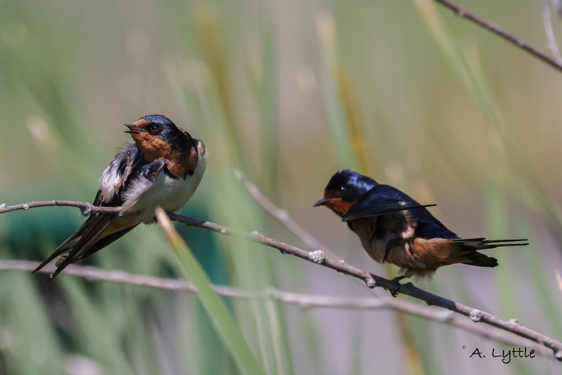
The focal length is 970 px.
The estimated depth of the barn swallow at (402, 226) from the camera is 62.0 cm.
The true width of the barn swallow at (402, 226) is 4.4 cm.
